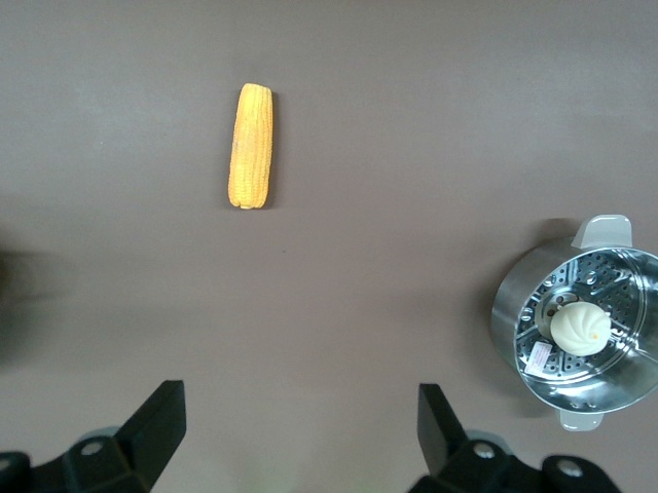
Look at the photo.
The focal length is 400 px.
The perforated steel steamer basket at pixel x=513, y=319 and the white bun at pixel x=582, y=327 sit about 11.7 cm from each other.
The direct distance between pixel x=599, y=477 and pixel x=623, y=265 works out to 59.3 cm.
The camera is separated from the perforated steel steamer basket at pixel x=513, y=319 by 52.6 cm.
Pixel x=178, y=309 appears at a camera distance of 58.3 cm.
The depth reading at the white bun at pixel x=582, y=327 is 55.5 cm.
